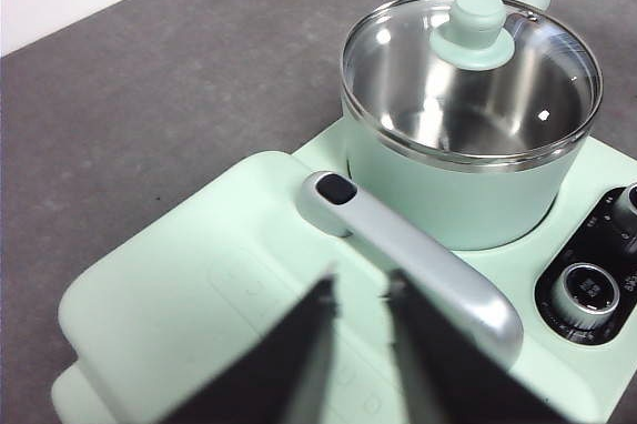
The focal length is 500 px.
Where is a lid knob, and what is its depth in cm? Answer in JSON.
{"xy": [474, 42], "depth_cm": 28.3}
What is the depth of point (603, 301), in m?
0.289
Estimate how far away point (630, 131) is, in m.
0.474
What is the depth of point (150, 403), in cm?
24.3
